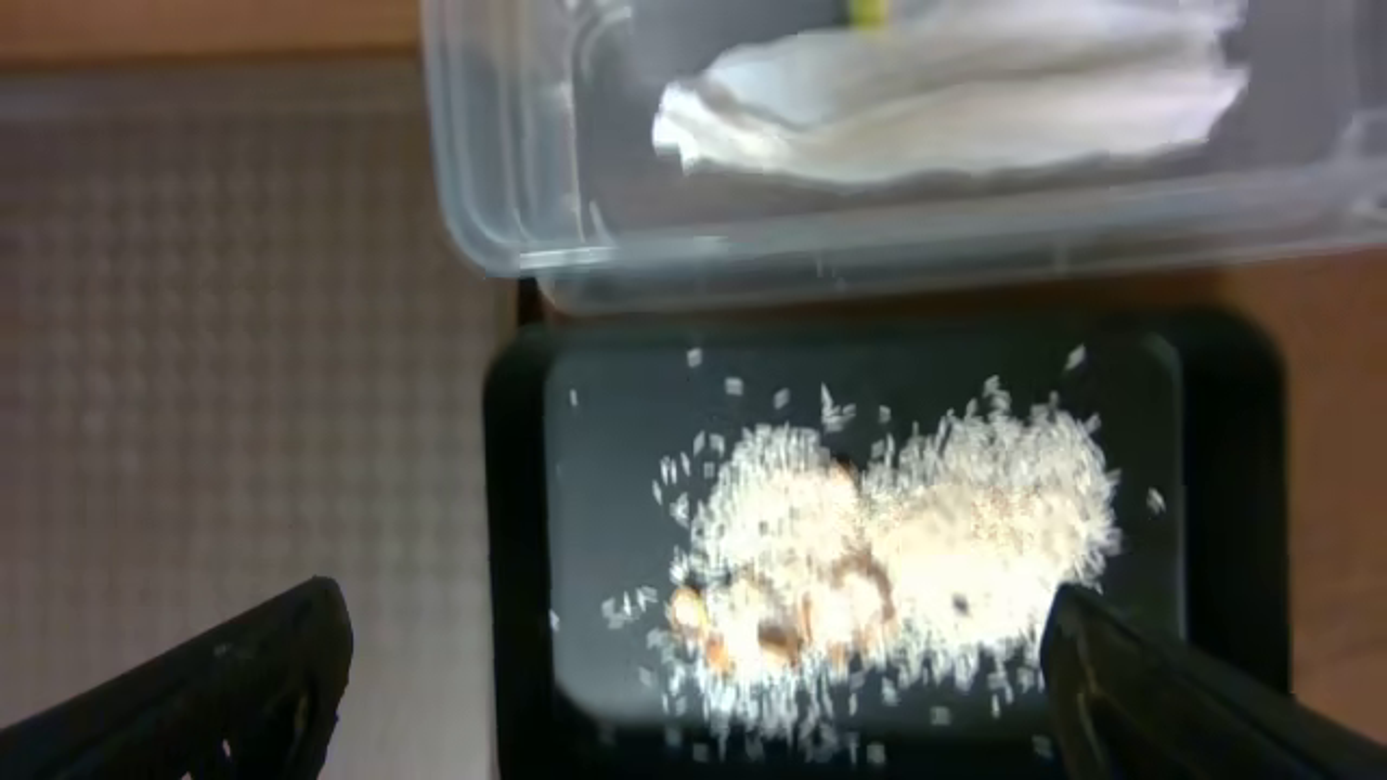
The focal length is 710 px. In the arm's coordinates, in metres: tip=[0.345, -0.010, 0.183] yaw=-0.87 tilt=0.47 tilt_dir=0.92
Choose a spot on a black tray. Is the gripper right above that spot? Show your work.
Black tray: pixel (1177, 378)
Where the gripper would land: (740, 486)
Offset right in the image ≈ 0.166 m
Offset up in the image ≈ 0.045 m
Image right, in the arm's axes = (cos(yaw), sin(yaw)) = (cos(-0.87), sin(-0.87)) = (0.645, -0.764)
Image up, in the arm's axes = (-sin(yaw), cos(yaw)) = (0.764, 0.645)
Move = offset right · image right + offset up · image up = 0.166 · (0.645, -0.764) + 0.045 · (0.764, 0.645) = (0.141, -0.098) m
New position = tip + move = (0.345, -0.010) + (0.141, -0.098) = (0.486, -0.108) m
Distance to move = √(0.141² + (-0.098)²) = 0.172 m
Lined up (within 0.02 m)? 0.172 ≥ 0.02, so no
